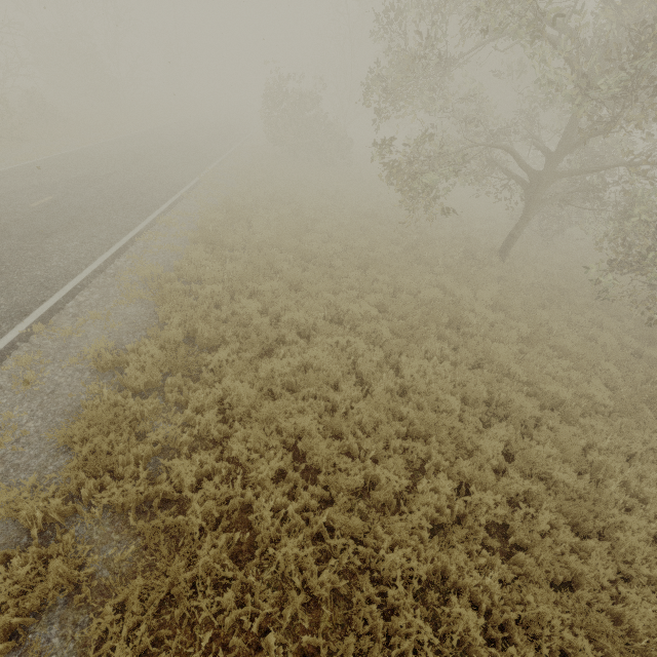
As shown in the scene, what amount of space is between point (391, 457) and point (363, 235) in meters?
10.2

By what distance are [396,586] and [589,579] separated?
279cm

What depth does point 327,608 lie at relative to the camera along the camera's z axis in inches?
167

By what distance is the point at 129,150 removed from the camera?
777 inches

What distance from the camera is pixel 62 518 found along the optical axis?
4344mm

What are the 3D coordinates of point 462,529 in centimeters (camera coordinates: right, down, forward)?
(204, 305, 500)

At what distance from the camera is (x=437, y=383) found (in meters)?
7.61

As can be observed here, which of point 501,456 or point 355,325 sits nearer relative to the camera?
point 501,456

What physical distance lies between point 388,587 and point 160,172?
64.4 ft

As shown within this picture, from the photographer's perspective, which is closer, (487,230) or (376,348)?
(376,348)

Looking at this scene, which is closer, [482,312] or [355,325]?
[355,325]

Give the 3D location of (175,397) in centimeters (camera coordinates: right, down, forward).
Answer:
(-285, 128, 609)

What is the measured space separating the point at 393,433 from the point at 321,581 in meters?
2.68

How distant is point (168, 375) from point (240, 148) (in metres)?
25.3

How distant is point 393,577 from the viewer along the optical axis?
14.4ft

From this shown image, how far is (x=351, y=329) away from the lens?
9148 millimetres

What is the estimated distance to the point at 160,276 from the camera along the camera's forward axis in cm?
915

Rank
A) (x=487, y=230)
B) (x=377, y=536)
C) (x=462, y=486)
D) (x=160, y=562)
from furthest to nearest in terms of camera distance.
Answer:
(x=487, y=230) > (x=462, y=486) > (x=377, y=536) > (x=160, y=562)

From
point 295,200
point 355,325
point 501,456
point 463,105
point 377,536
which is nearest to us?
point 377,536

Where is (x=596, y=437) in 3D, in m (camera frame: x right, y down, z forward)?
(5.57, 2.27, 6.81)

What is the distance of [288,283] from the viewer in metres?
10.1
